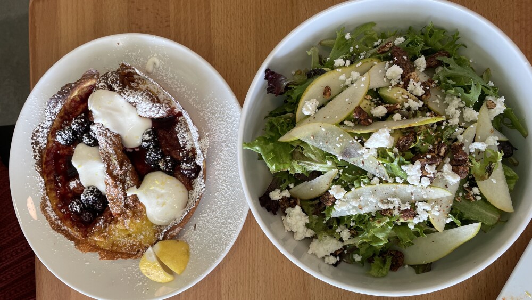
- Set the gripper width for the baked custard pancake center at 118,163: how wide is it? Tell me briefly.
- The estimated width of the baked custard pancake center at 118,163 is 14.9 centimetres.
- To pick up the mixed salad greens at 388,148, how wide is it across? Tell me briefly.
- Side to side, the width of the mixed salad greens at 388,148 is about 22.0 centimetres.
- Give me a length estimate for the sliced pear at 383,194. Tell me briefly.
- The span of the sliced pear at 383,194 along its longest direction is 8.6 centimetres.
- Could you estimate how far the whipped cream dollop at 118,116 is from the camera? Tell me briefly.
- The range from the camera to the whipped cream dollop at 118,116 is 49.0 centimetres.
- What's your best estimate of how long the whipped cream dollop at 118,116 is? Tell me briefly.
- At its longest, the whipped cream dollop at 118,116 measures roughly 5.9 centimetres.
